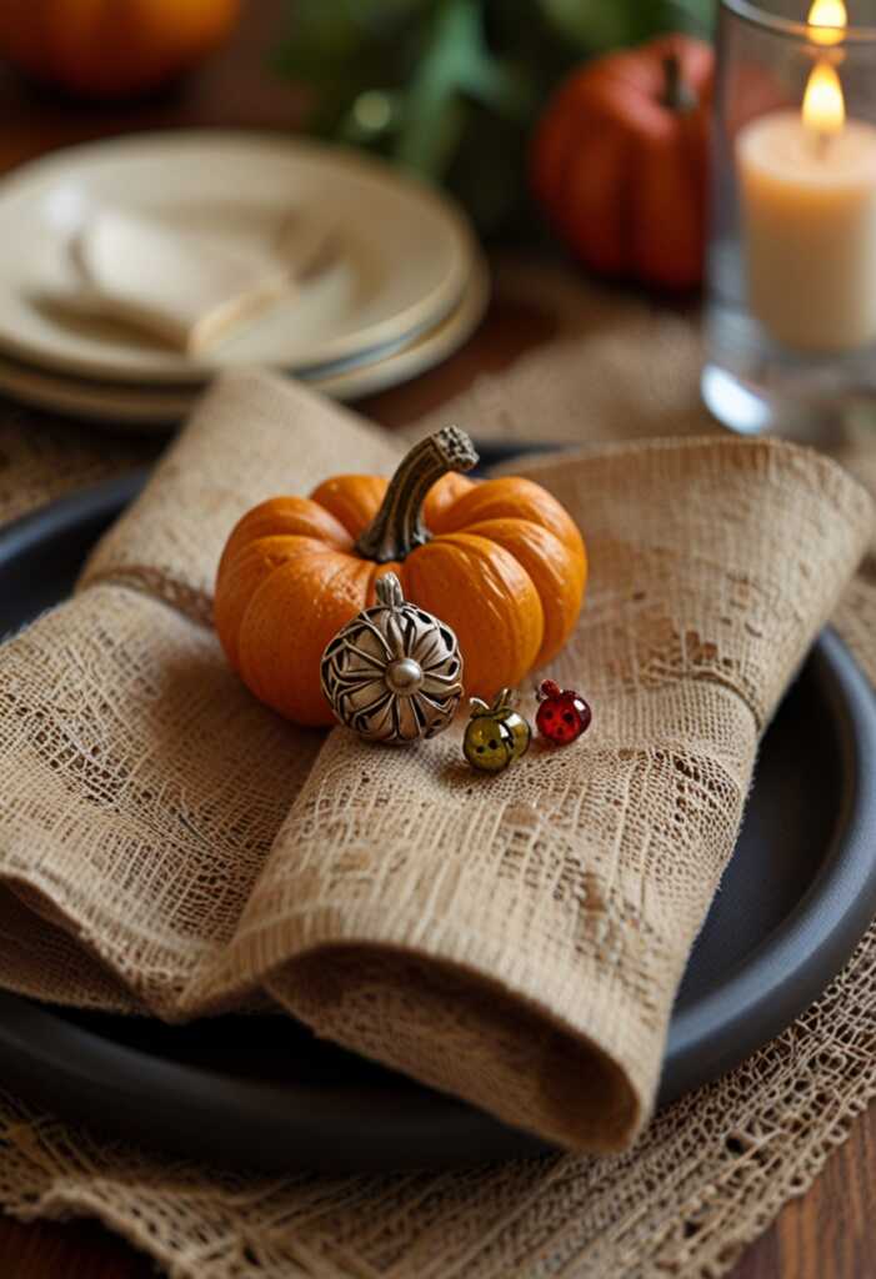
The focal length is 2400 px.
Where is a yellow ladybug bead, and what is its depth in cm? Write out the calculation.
Pixel: (495, 735)
Endpoints: (487, 771), (505, 688)
Size in pixels = √((505 - 487)² + (771 - 688)²) = 85 px
Real size ≈ 1.7 cm
Distance = focal length · real size / size in pixels = 2400 · 1.7 / 85 = 48.0 cm
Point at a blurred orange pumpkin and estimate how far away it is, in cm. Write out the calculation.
Pixel: (632, 160)
Endpoints: (624, 275), (642, 45)
Size in pixels = √((642 - 624)² + (275 - 45)²) = 231 px
Real size ≈ 7.4 cm
Distance = focal length · real size / size in pixels = 2400 · 7.4 / 231 = 76.9 cm
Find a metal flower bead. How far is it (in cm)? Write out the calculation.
Pixel: (393, 671)
Endpoints: (385, 573), (399, 741)
Size in pixels = √((399 - 385)² + (741 - 573)²) = 169 px
Real size ≈ 3.4 cm
Distance = focal length · real size / size in pixels = 2400 · 3.4 / 169 = 48.3 cm
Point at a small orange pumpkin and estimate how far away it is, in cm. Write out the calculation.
Pixel: (433, 557)
Endpoints: (215, 601), (584, 545)
Size in pixels = √((584 - 215)² + (601 - 545)²) = 373 px
Real size ≈ 7.9 cm
Distance = focal length · real size / size in pixels = 2400 · 7.9 / 373 = 50.8 cm
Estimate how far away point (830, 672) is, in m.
0.54
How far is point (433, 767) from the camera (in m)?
0.48
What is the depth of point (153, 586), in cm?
54.1
